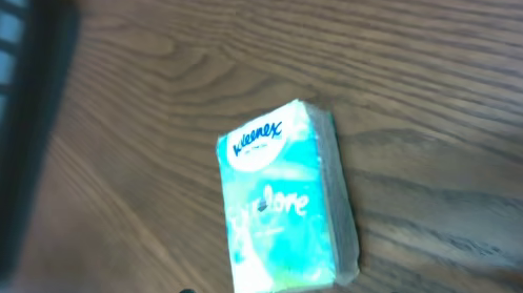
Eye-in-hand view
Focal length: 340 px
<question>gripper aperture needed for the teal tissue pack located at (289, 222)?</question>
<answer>5.4 centimetres.</answer>
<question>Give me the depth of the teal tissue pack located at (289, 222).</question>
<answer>13.1 centimetres.</answer>
